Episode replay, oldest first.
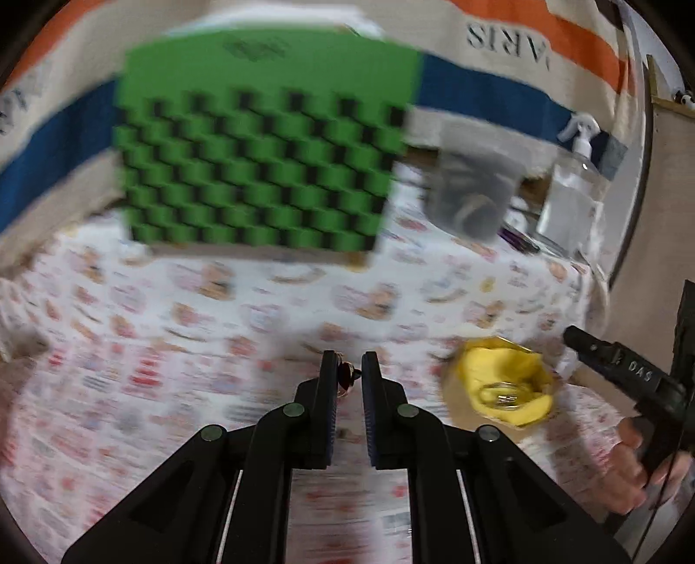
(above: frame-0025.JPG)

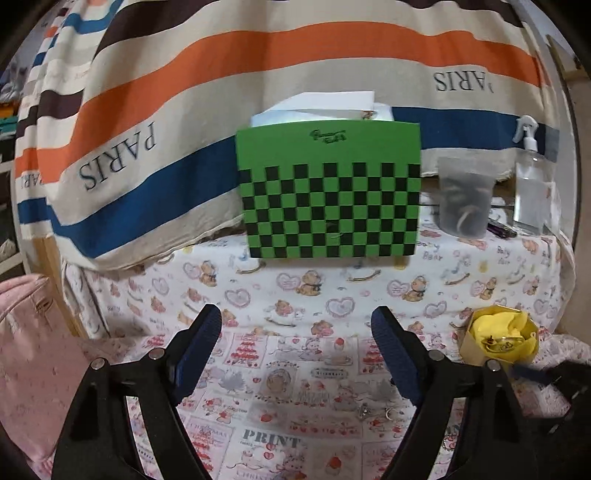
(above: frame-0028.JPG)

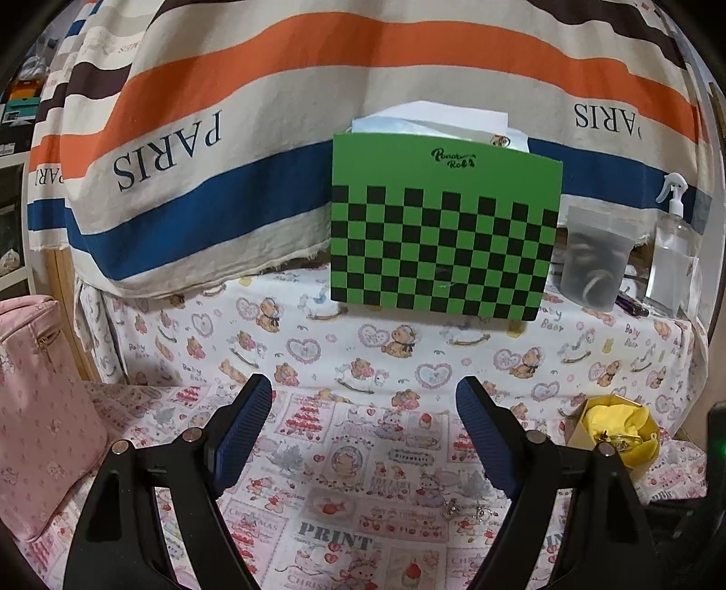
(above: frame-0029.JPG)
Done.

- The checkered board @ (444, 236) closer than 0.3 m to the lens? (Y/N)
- Y
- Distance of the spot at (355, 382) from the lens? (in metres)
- Around 0.279 m
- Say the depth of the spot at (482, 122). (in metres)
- Around 0.184 m
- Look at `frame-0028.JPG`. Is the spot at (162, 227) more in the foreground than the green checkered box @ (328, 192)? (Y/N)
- N
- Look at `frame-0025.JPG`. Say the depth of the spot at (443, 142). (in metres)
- Around 0.210 m
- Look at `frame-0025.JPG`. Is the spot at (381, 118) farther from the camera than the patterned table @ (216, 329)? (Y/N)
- N
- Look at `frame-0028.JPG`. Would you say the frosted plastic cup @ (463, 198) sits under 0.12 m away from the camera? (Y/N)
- N
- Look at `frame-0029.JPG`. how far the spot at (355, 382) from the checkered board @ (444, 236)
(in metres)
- Around 0.171 m
